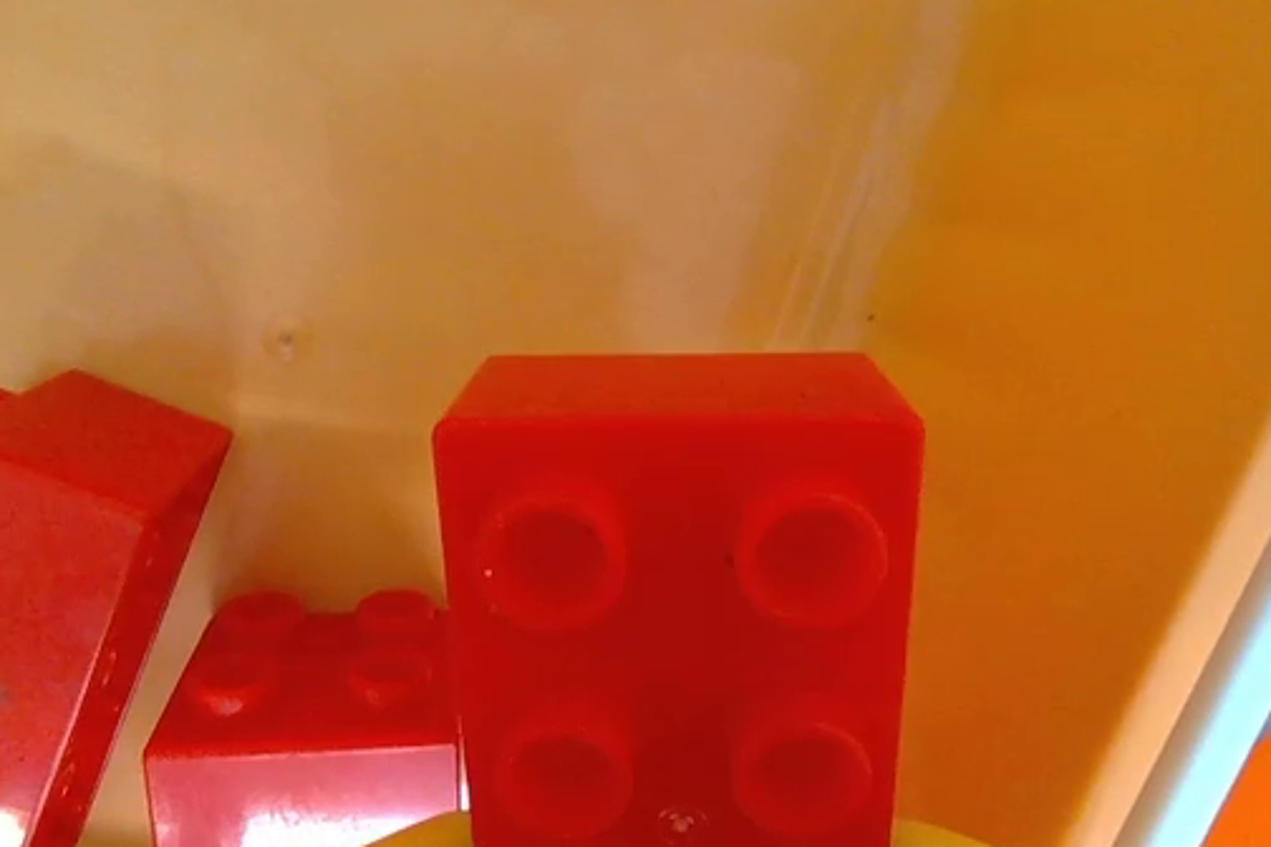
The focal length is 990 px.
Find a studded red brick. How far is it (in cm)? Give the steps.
Location: (679, 581)
Edge pixels: (462, 731), (899, 731)
Size in pixels = 899 - 462 = 437 px
Actual size ≈ 3.0 cm
Distance from the camera = focal length · actual size / size in pixels = 990 · 3.0 / 437 = 6.8 cm
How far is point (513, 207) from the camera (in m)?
0.119
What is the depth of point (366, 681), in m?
0.108
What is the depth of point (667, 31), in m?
0.115
